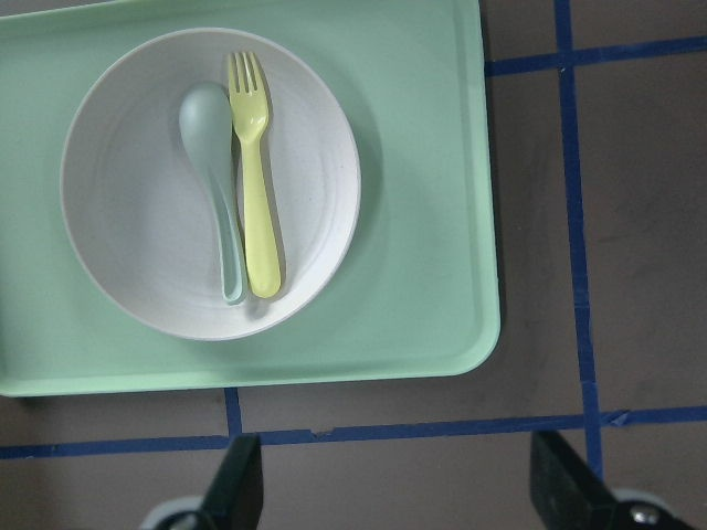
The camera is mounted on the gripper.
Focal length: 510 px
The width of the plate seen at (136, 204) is 195 mm.
